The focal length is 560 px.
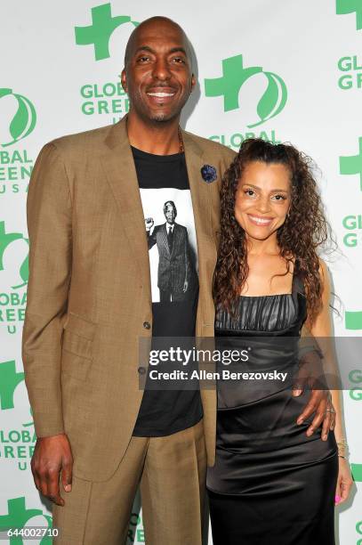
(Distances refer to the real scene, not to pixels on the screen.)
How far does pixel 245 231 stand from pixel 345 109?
0.90m

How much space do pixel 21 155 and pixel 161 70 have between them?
1018 millimetres

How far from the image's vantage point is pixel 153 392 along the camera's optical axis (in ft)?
5.97

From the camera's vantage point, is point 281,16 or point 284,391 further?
point 281,16

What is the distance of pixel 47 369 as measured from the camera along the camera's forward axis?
178 cm

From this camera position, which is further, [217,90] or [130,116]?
[217,90]

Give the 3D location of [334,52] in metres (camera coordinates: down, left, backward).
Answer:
(-0.96, -0.67, -2.45)

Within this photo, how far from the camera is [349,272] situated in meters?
2.58

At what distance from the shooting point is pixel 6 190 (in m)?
2.64

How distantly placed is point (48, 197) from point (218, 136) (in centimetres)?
106

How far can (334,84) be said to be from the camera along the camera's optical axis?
247 centimetres

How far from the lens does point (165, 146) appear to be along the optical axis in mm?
1938

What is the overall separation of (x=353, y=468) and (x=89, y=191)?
1.88m

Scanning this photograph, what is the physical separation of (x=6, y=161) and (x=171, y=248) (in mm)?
1188

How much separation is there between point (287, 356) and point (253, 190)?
580mm

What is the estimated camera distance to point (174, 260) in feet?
6.07

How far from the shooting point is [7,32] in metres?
2.54

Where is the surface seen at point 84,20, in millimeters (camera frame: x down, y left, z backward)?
(-1126, 429, -2506)

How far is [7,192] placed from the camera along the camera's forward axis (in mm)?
2641

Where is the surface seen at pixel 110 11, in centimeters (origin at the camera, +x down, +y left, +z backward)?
(-116, 31, -249)
